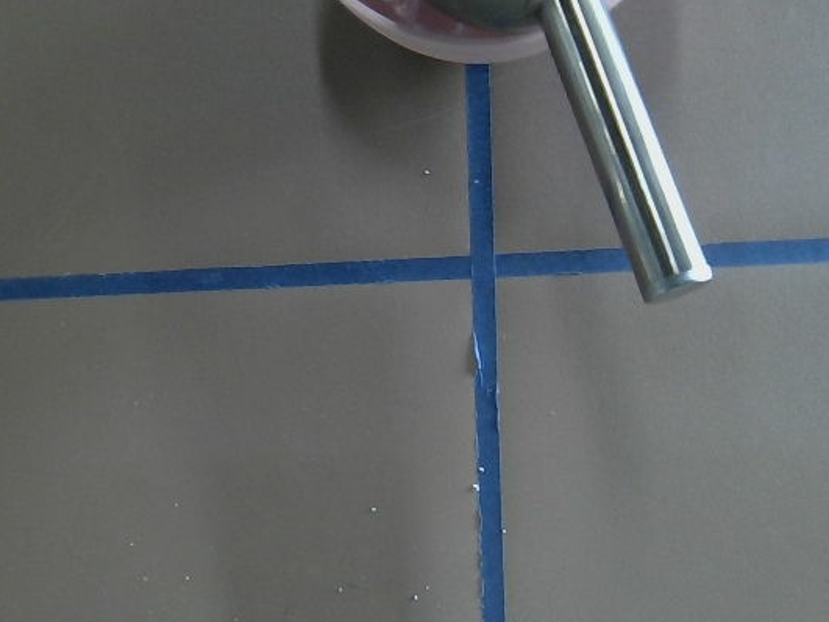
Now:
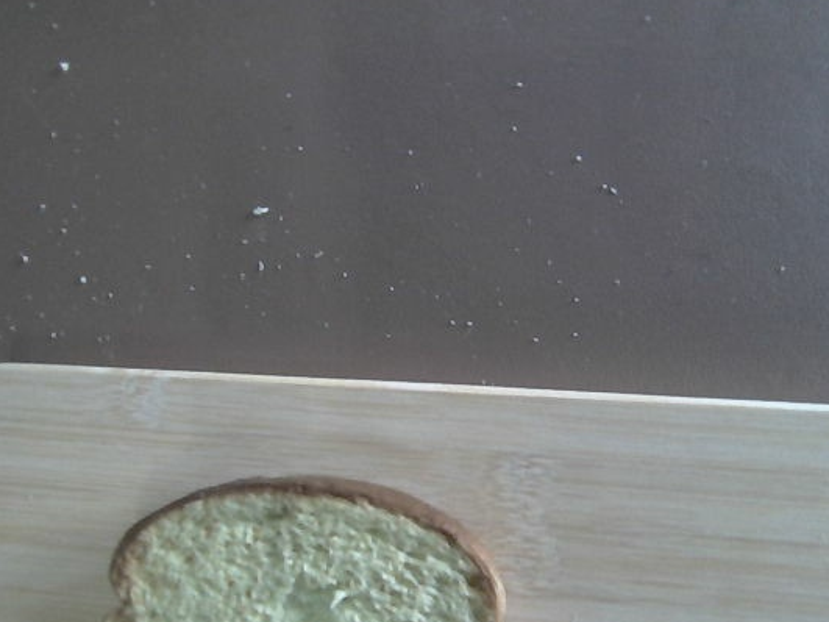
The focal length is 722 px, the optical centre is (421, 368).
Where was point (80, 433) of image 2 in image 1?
out of view
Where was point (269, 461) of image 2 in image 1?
out of view
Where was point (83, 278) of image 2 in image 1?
out of view
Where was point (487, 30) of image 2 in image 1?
[142, 615]
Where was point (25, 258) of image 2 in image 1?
out of view
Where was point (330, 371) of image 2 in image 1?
out of view
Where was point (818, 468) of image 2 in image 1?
out of view
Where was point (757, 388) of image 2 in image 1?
out of view
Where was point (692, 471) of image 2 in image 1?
out of view
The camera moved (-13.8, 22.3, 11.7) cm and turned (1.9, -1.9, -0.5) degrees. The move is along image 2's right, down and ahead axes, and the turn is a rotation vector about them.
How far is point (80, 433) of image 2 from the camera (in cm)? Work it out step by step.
In image 1: out of view, so can't triangulate
Estimated depth ≈ 21.3 cm
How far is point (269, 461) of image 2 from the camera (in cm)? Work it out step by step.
In image 1: out of view, so can't triangulate
Estimated depth ≈ 20.6 cm
